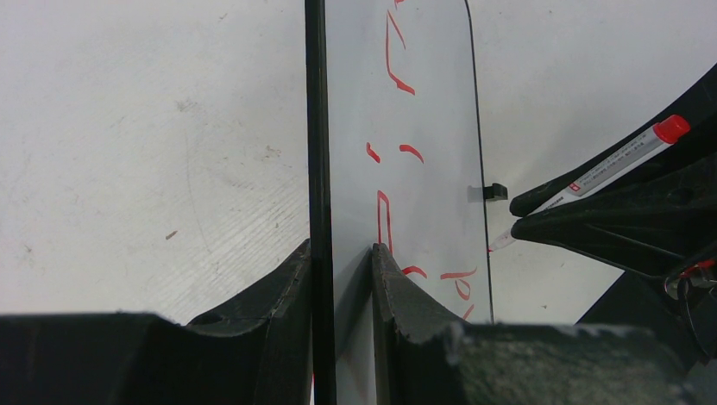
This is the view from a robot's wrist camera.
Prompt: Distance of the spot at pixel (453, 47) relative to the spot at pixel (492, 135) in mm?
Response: 126 mm

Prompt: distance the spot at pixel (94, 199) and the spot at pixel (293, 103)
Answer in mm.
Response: 209 mm

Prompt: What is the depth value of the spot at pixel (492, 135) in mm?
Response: 412 mm

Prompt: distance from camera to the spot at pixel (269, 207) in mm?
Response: 366 mm

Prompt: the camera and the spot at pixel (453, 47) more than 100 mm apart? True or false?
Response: true

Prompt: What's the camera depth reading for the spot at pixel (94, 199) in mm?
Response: 344 mm

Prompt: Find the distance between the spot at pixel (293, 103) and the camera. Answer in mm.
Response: 382 mm

